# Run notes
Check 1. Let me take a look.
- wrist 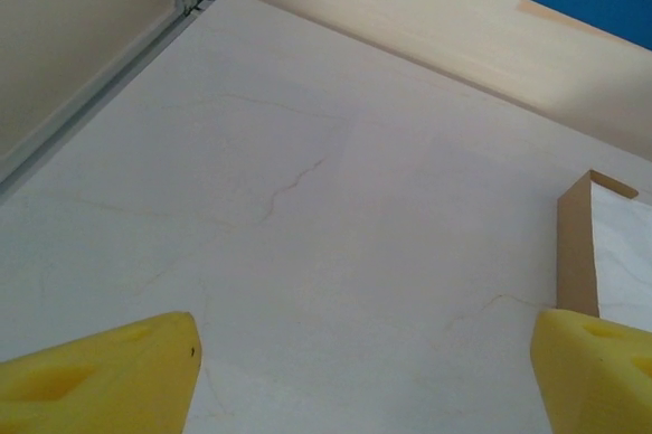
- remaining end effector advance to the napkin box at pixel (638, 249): 27.7 centimeters.
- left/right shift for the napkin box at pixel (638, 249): 26.5 centimeters right.
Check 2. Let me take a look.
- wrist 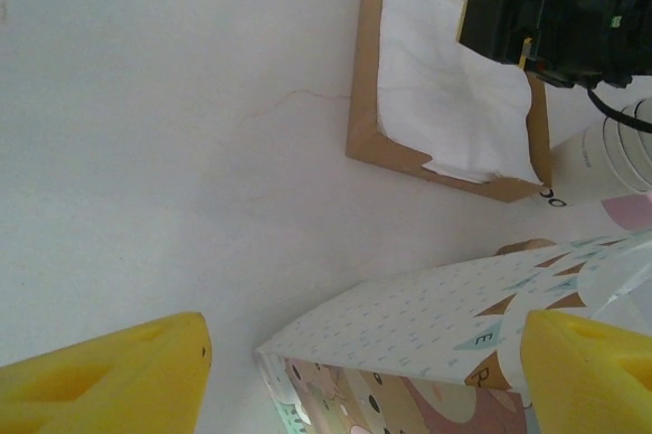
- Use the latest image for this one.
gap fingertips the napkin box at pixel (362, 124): 30.5 centimeters.
